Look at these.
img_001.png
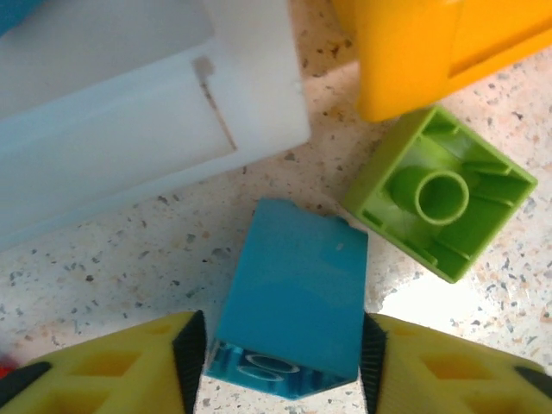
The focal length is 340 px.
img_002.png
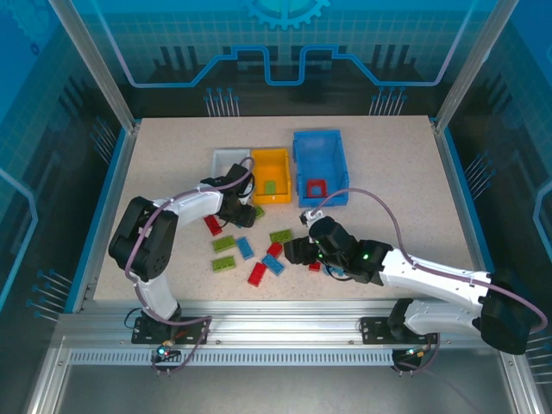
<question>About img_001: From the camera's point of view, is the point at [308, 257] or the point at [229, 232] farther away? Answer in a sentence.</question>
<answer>The point at [229, 232] sits farther back.</answer>
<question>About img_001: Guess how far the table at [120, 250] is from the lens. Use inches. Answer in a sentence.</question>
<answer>I'd say 4.1 inches.</answer>
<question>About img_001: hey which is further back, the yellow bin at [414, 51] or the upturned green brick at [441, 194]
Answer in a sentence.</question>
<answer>The more distant is the upturned green brick.</answer>
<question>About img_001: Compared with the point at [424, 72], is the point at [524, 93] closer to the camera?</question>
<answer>Nope</answer>
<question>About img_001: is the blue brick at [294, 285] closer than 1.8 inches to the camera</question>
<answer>Nope</answer>
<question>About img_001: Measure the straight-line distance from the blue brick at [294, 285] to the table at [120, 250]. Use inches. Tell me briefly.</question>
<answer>Looks like 2.3 inches.</answer>
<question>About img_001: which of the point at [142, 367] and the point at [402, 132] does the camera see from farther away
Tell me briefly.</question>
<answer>The point at [402, 132], I'd say.</answer>
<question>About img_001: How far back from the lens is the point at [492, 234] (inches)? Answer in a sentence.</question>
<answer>The camera is 3.2 inches from the point at [492, 234].</answer>
